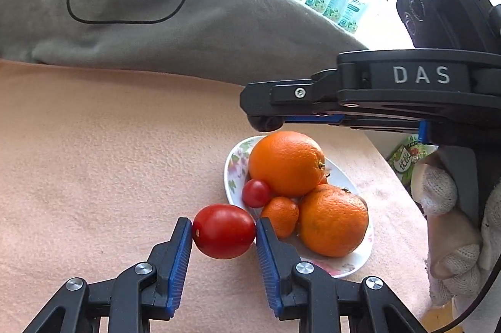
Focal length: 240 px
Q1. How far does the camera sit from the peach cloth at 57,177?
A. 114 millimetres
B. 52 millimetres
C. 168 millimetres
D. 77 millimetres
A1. C. 168 millimetres

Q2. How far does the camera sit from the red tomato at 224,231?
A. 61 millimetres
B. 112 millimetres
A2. B. 112 millimetres

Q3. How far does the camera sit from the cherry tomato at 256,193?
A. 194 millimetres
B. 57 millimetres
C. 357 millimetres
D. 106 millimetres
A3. A. 194 millimetres

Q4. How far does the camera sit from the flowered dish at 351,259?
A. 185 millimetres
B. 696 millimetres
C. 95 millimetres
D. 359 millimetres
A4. A. 185 millimetres

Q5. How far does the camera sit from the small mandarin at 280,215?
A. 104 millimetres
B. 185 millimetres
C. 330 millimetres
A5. B. 185 millimetres

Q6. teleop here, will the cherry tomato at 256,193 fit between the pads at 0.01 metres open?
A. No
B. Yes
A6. A. No

